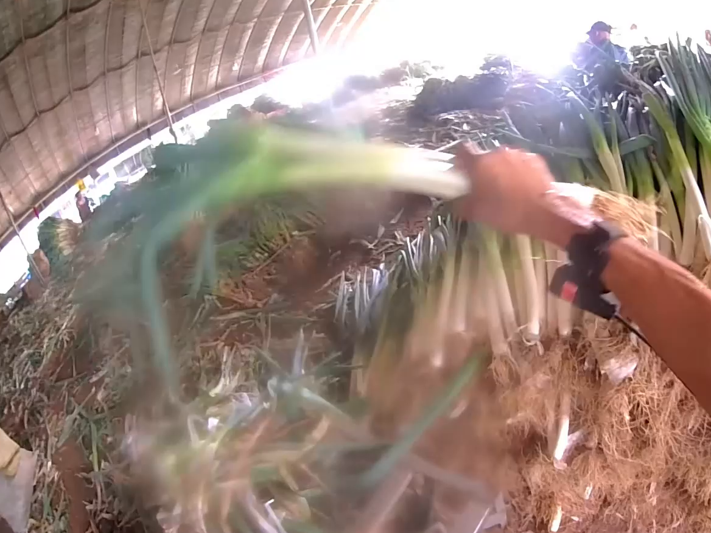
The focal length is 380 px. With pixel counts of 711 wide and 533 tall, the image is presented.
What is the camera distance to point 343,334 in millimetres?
1342

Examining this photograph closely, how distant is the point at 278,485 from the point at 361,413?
39.1 cm

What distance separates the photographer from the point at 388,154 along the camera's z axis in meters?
0.393

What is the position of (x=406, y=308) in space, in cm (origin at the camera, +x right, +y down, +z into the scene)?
(15.1, 12.5, 110.5)

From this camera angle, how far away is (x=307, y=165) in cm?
40.4

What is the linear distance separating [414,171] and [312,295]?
4.206 ft

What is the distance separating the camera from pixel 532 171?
323 millimetres

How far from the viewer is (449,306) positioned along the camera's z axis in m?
0.844

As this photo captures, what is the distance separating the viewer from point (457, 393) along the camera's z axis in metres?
0.700

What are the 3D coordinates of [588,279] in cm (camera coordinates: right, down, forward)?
(19.6, 0.8, 27.4)

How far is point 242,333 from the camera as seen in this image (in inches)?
61.98

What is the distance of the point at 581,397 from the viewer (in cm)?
53.9

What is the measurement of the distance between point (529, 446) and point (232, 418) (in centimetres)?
73.6

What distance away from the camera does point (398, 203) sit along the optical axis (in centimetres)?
196.1

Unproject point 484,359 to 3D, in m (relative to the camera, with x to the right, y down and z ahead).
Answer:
(0.242, 0.177, 0.670)

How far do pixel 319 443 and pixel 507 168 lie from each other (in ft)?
2.050

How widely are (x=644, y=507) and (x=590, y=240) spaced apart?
719mm
